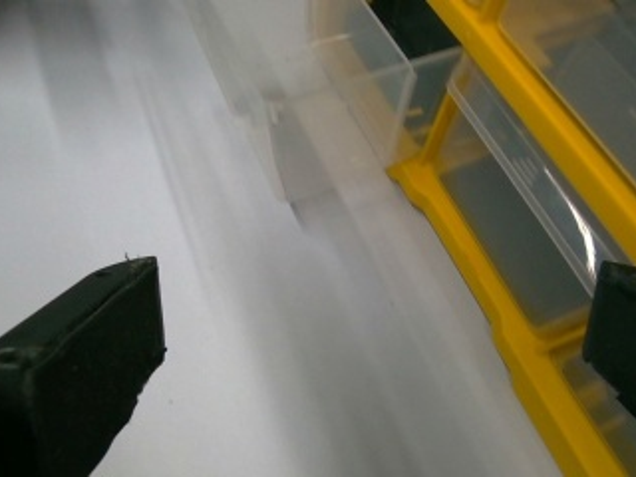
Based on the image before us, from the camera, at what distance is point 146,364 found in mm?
83

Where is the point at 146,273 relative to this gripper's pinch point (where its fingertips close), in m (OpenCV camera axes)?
(-0.044, 0.000, -0.029)

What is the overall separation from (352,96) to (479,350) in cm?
15.2

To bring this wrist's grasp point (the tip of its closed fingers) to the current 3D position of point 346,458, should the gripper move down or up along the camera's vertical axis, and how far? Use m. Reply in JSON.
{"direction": "down", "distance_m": 0.100}

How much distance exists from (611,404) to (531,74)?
0.478 feet

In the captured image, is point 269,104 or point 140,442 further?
point 140,442

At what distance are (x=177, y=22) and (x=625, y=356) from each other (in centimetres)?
36.8

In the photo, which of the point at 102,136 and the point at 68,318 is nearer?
the point at 68,318

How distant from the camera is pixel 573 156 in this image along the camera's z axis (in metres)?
0.147

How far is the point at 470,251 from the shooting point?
0.774ft

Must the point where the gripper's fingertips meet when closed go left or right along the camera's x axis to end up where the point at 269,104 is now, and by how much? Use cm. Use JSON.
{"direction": "left", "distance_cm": 3.1}

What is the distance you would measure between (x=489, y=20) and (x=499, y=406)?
0.185 m

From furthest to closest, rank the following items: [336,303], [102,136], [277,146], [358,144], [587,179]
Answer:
[102,136]
[336,303]
[358,144]
[277,146]
[587,179]

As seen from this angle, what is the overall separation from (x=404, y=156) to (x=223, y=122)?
0.424 feet

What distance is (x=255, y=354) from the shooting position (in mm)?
229

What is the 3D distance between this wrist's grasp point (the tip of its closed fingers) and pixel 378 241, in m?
0.152

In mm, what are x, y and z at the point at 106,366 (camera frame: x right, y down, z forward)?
(-34, 21, 70)

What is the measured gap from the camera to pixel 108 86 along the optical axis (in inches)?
12.12

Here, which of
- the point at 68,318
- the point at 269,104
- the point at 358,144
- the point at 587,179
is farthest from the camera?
the point at 358,144

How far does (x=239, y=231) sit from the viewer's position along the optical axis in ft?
0.857

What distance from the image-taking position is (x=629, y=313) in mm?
77

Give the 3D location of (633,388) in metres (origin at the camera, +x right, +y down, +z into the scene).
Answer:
(0.058, 0.027, 0.077)

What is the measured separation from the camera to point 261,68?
1.056 ft

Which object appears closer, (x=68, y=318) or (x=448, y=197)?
(x=68, y=318)

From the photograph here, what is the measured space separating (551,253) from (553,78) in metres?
0.074

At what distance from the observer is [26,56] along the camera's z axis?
317 mm

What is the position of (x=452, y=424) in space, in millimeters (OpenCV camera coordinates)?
(68, 94, 217)
